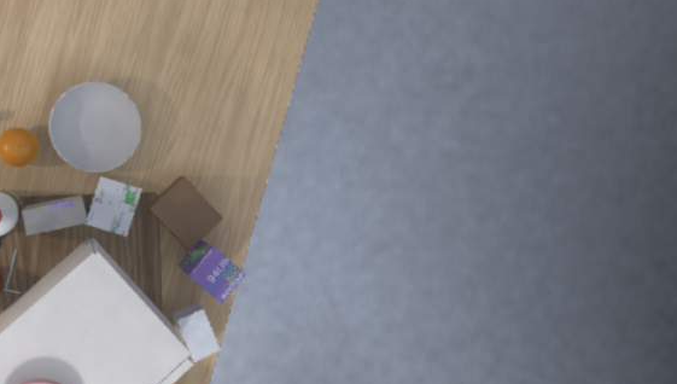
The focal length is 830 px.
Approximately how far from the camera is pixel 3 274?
52.51 inches

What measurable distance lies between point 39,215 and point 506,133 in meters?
1.73

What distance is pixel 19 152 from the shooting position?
4.210 ft

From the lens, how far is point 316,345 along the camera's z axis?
2.43 meters

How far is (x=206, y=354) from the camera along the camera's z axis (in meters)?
1.38

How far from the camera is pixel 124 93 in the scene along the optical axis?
135.8 cm

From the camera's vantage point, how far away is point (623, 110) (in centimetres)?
273.5

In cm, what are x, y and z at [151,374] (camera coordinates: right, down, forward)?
(-26.4, 25.8, 115.4)

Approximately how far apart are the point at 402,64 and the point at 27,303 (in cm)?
156.3

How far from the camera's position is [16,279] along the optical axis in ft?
4.40

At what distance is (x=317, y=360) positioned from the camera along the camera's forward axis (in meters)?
2.43

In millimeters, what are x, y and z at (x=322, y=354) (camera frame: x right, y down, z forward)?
(-47, 476, 2436)
